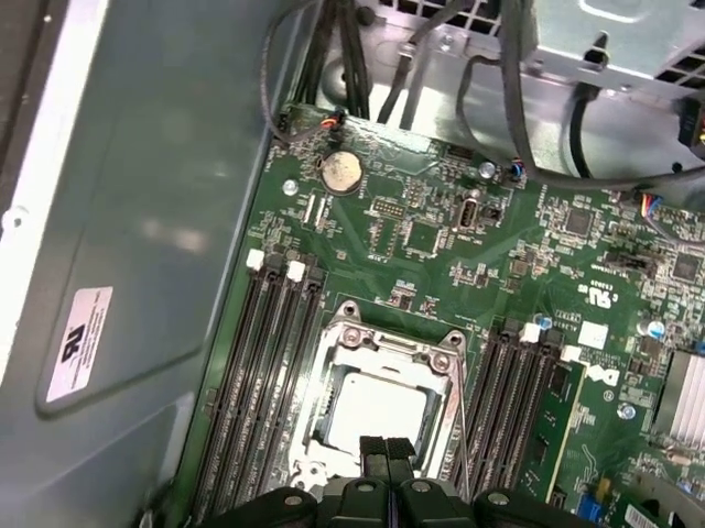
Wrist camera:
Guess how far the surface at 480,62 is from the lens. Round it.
23 cm
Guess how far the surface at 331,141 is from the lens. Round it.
22 cm
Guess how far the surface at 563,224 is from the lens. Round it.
22 cm
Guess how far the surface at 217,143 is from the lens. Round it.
17 cm
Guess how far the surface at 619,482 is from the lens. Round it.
20 cm
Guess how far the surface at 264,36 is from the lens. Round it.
19 cm
